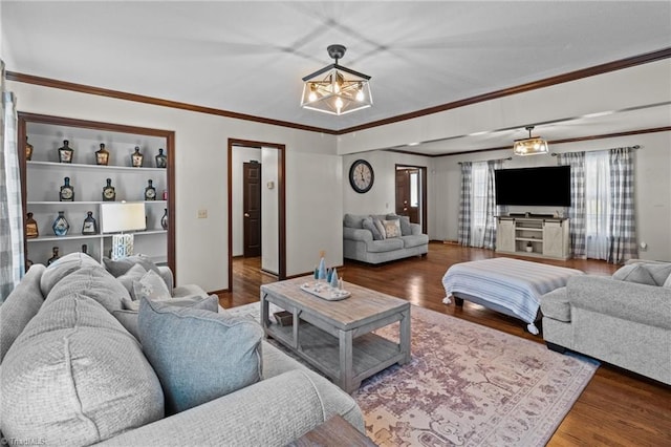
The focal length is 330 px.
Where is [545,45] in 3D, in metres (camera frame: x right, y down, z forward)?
(1.71, -1.44, 2.71)

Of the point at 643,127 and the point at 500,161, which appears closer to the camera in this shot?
the point at 643,127

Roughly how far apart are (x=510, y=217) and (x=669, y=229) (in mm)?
2551

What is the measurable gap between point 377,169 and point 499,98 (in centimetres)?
418

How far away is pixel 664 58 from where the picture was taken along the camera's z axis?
9.06ft

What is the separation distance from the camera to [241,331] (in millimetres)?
1038

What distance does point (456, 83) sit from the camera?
140 inches

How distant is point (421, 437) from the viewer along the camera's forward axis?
184cm

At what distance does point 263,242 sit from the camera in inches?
241

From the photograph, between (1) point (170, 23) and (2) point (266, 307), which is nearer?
(1) point (170, 23)

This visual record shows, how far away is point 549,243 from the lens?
6.90 metres

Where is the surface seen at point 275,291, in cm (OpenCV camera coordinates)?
(-53, 59, 292)

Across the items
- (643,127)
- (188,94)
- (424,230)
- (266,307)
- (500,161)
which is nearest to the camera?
(266,307)

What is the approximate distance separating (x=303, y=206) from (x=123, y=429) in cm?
480

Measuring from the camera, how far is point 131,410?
2.68 feet

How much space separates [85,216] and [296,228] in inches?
111

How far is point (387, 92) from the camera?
12.7 ft

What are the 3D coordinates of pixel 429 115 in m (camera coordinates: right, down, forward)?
(1.25, -1.43, 4.44)

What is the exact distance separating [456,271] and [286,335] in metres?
2.18

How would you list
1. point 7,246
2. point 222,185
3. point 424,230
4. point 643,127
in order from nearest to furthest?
point 7,246
point 222,185
point 643,127
point 424,230

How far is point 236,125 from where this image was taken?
4.66m

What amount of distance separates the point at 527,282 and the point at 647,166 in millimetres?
4980

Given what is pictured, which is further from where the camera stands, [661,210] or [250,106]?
[661,210]
